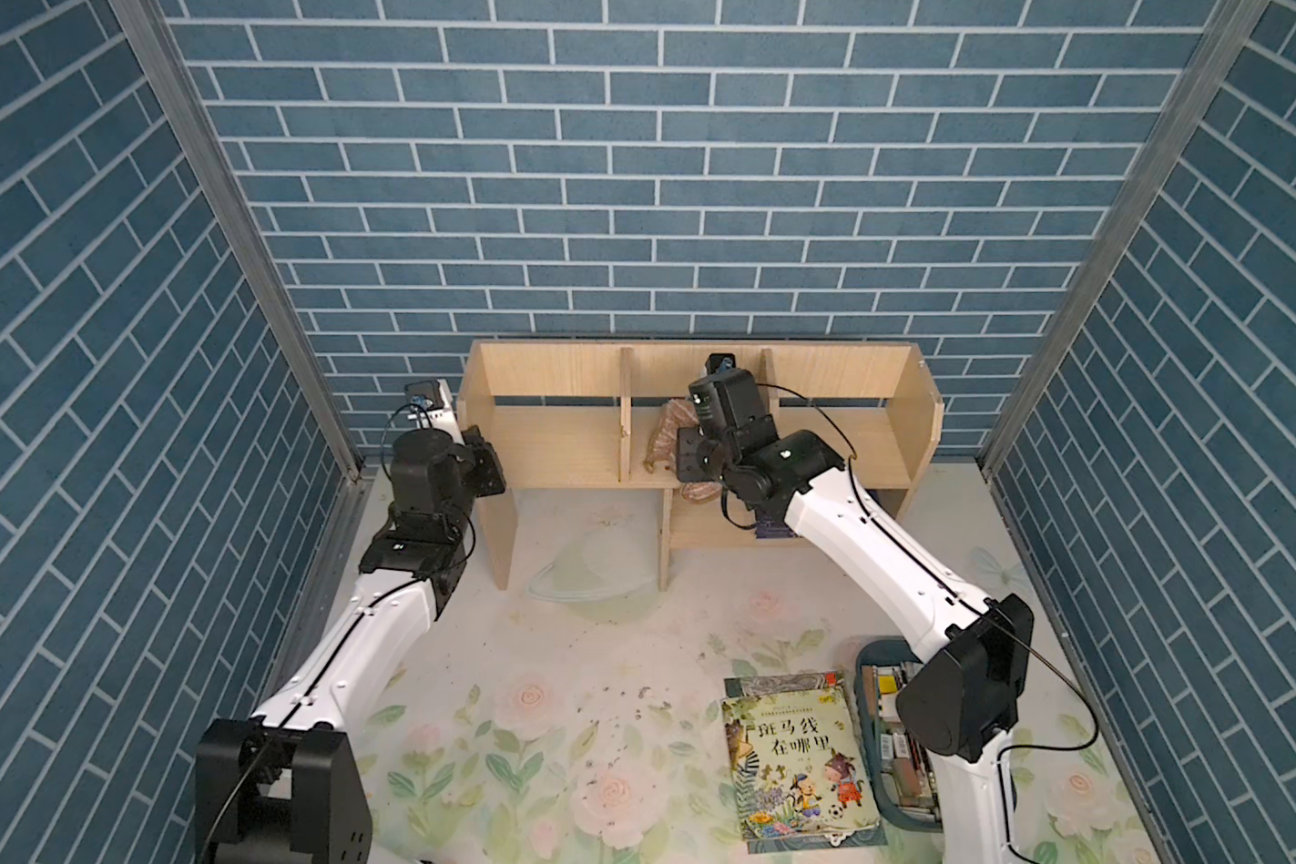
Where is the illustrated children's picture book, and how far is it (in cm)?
(804, 785), 85.1 cm
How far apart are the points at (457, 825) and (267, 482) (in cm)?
56.6
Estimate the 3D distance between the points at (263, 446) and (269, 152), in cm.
39.4
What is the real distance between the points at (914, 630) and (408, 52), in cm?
83.2
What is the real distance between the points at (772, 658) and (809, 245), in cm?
59.6
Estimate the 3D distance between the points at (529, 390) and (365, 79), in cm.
40.3
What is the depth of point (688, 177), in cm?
88.1
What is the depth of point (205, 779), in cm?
43.0
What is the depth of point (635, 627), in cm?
101.1
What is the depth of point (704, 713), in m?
0.926
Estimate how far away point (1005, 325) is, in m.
1.058
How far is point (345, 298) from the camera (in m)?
1.018
